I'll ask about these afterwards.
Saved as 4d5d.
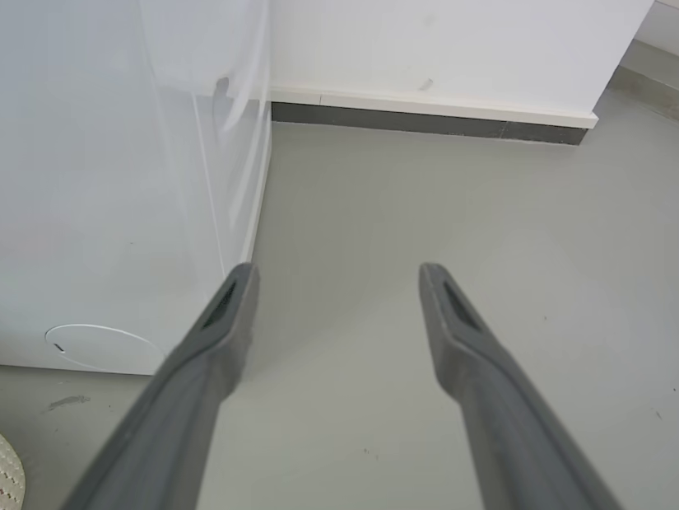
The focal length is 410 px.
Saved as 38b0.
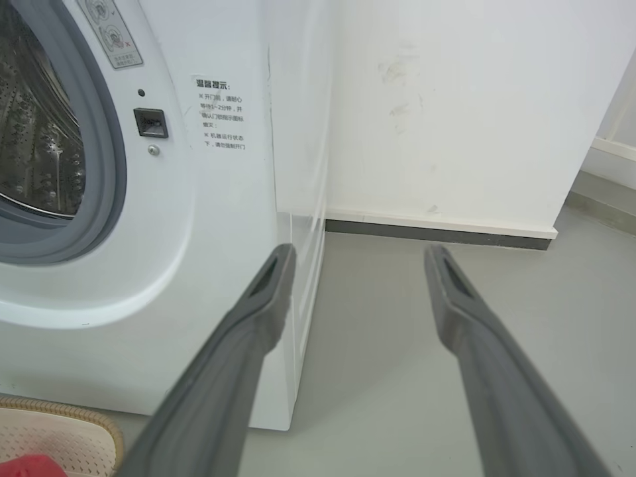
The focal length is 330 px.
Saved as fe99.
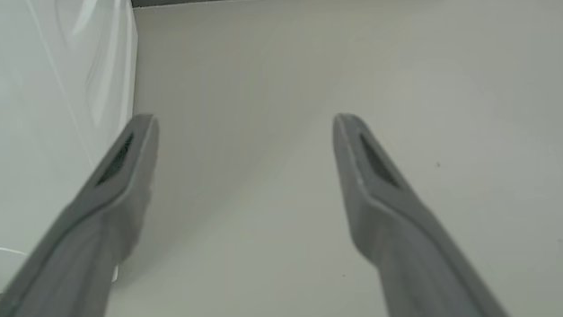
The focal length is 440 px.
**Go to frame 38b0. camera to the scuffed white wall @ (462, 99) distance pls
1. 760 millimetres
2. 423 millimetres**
1.

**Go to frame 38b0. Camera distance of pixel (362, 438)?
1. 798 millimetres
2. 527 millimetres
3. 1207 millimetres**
2.

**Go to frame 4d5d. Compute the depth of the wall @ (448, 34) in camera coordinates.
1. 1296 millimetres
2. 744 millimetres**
2.

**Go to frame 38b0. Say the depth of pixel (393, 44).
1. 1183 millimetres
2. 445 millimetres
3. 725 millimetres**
3.

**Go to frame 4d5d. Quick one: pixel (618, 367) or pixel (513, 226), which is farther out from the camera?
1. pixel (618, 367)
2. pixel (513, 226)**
2.

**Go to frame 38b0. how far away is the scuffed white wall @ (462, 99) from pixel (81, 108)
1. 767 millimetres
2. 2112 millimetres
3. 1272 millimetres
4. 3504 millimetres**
1.

